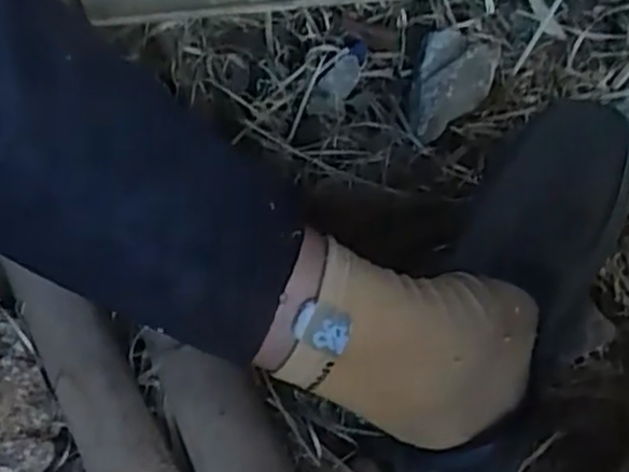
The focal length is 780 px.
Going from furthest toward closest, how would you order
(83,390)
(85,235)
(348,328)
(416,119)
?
(416,119)
(83,390)
(348,328)
(85,235)

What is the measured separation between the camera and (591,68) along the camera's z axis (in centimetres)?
64.6

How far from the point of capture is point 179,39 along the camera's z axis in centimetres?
58.8

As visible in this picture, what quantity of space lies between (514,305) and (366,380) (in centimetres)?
9.4

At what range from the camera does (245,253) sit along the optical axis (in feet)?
1.328

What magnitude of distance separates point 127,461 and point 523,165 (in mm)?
310

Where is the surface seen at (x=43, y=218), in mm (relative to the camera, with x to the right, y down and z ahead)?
(-128, -8, 371)

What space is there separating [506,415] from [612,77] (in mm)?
339

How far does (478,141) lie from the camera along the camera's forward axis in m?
0.611

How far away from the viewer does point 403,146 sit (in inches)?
23.25

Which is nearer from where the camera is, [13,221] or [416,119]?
[13,221]

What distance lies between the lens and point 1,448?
17.69 inches

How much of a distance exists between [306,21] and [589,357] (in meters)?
0.331

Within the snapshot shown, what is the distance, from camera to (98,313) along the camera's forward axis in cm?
48.9

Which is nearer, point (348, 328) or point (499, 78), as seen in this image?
point (348, 328)

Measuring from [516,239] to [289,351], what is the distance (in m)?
0.160

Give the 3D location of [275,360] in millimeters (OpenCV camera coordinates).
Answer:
(-22, 69, 430)

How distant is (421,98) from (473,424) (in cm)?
25.7

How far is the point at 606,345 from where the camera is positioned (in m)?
0.536

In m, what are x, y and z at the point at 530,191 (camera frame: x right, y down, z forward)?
(0.138, -0.028, 0.498)

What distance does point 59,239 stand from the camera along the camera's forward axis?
1.259ft

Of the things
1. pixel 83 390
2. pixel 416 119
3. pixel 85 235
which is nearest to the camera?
pixel 85 235

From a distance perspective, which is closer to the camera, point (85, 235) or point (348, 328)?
point (85, 235)
